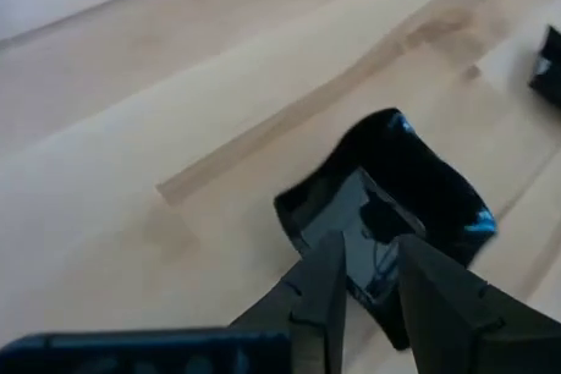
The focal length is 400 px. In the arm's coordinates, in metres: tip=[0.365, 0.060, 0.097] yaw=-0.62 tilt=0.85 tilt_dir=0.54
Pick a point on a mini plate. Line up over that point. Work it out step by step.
Mini plate: at (417, 196)
Where the gripper would land: (285, 291)
Offset right in the image ~ 0.063 m
Offset up in the image ~ 0.050 m
Image right, in the arm's axes = (cos(yaw), sin(yaw)) = (cos(-0.62), sin(-0.62)) = (0.814, -0.581)
Image up, in the arm's axes = (-sin(yaw), cos(yaw)) = (0.581, 0.814)
Move = offset right * image right + offset up * image up = 0.063 * (0.814, -0.581) + 0.050 * (0.581, 0.814) = (0.080, 0.004) m
Target = tip + move = (0.365, 0.060) + (0.080, 0.004) = (0.445, 0.064) m
Distance to move = sqrt(0.080**2 + 0.004**2) = 0.080 m
Lined up to begin with (within 0.02 m)? 0.080 >= 0.02, so no
